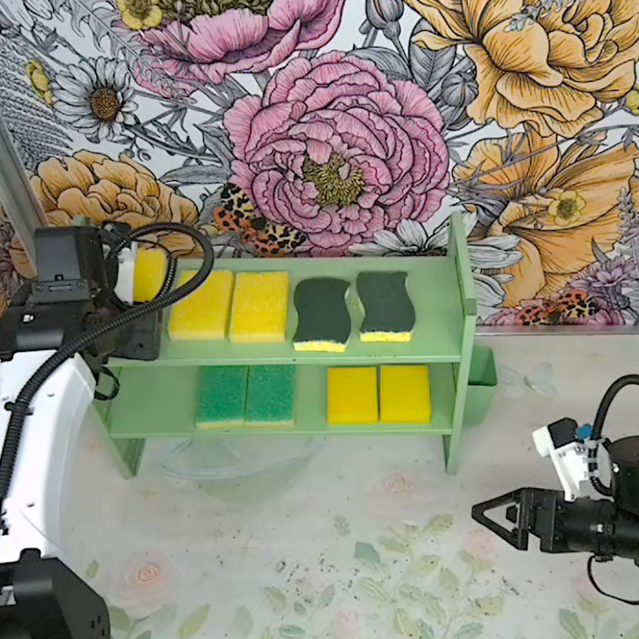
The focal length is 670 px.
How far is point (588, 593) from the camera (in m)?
0.921
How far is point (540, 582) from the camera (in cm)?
93.0
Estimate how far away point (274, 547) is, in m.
0.962
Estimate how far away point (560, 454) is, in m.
0.752
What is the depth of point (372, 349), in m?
0.838
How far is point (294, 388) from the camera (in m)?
0.981
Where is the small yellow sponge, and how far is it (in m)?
(351, 390), 0.960 m
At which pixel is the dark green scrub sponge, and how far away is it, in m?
(388, 318), 0.846 m
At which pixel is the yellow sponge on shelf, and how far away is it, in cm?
(404, 390), 96.2 cm
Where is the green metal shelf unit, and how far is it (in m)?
(263, 349), 0.834 m
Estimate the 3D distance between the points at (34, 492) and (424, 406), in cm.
56.0
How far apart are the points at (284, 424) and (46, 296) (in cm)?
39.5
